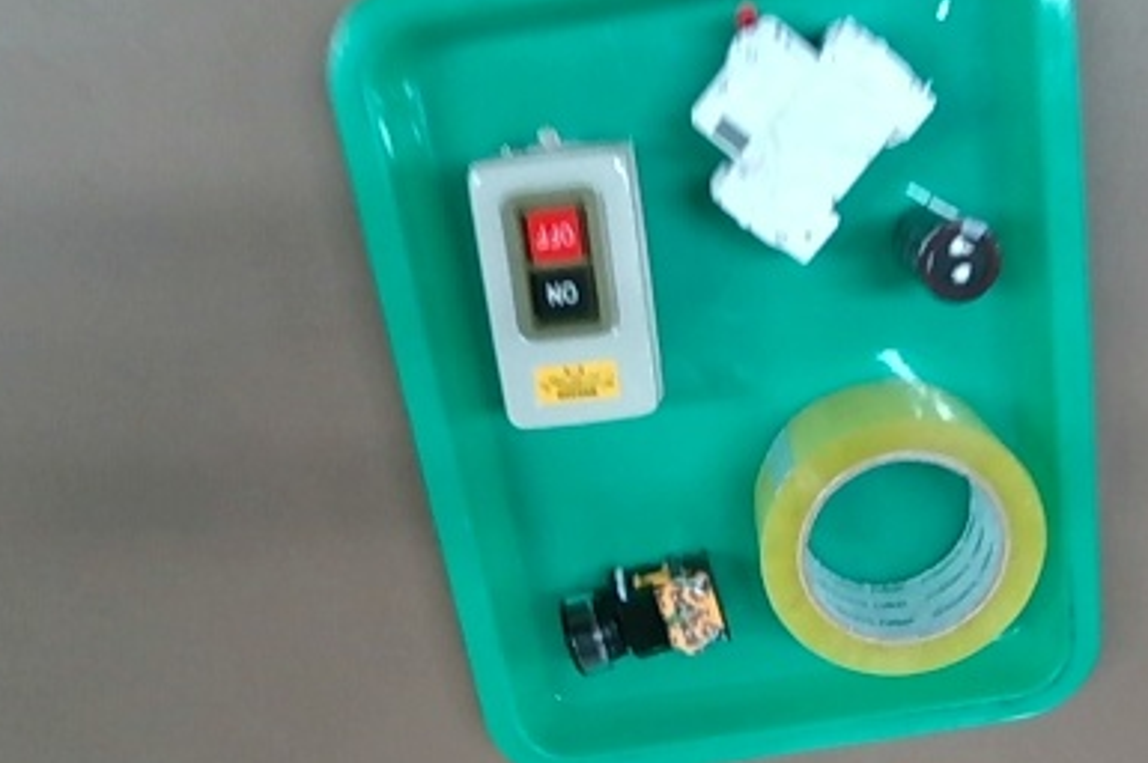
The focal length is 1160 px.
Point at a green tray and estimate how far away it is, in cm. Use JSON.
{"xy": [594, 43], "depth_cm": 42.4}
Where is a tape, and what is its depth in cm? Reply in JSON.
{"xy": [940, 615], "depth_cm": 46.6}
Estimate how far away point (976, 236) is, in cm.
40.2
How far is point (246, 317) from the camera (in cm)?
45.8
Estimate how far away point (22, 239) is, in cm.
44.6
